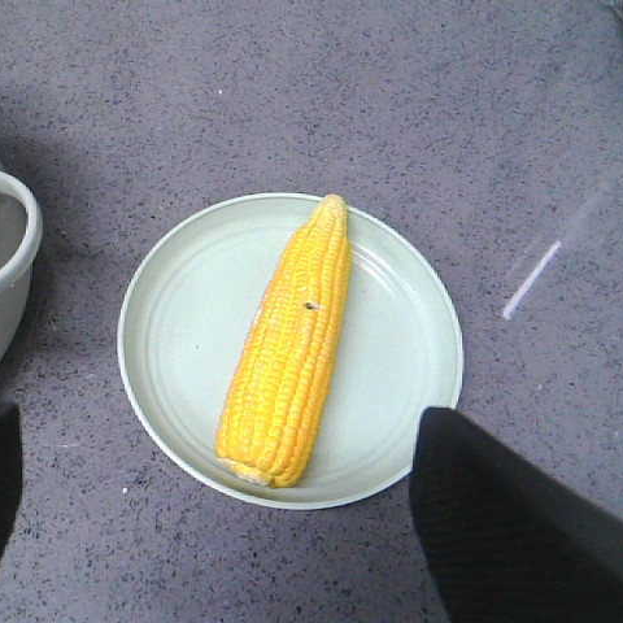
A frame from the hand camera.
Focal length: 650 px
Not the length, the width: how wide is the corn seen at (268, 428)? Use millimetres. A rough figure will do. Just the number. 46
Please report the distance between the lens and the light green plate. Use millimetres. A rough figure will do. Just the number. 399
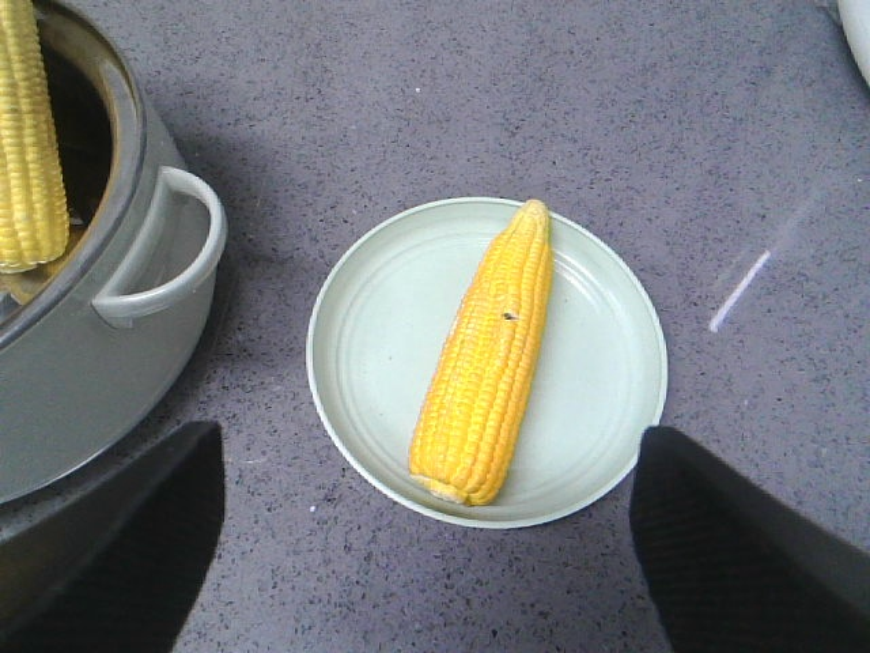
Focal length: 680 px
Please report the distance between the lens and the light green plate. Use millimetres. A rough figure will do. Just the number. 398
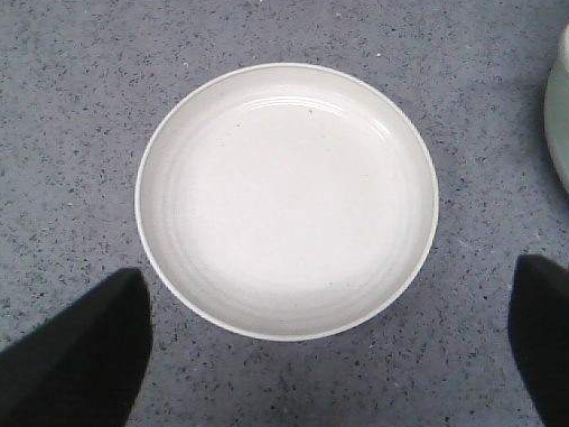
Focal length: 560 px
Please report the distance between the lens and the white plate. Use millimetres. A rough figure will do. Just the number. 375
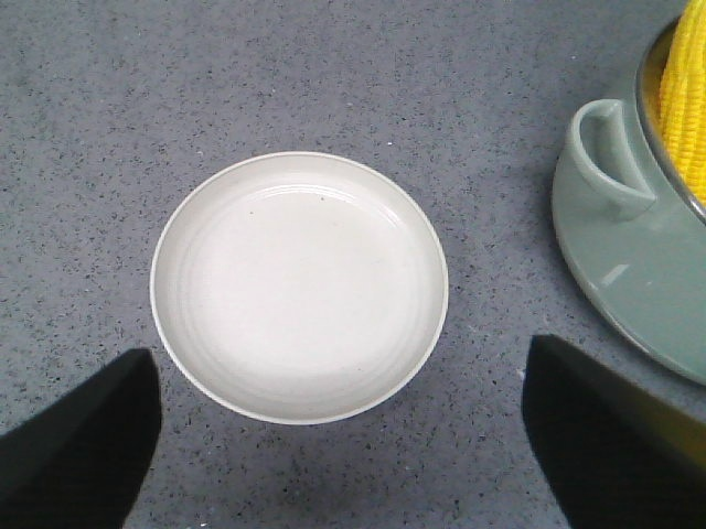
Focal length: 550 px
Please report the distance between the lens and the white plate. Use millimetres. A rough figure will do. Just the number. 377
